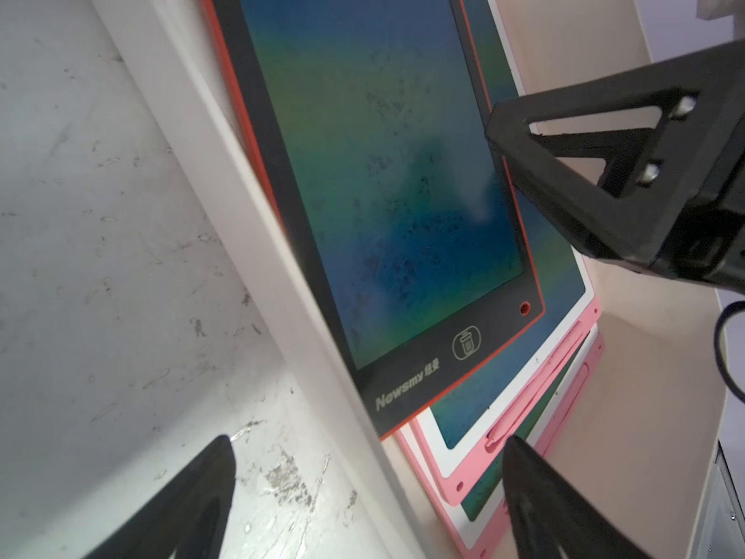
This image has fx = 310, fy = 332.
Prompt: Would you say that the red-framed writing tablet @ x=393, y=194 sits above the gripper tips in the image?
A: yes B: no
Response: A

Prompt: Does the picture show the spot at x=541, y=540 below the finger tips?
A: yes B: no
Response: A

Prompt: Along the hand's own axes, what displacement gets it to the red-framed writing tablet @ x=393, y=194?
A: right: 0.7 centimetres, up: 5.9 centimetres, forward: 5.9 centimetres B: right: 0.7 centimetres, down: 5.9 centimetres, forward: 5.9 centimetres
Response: A

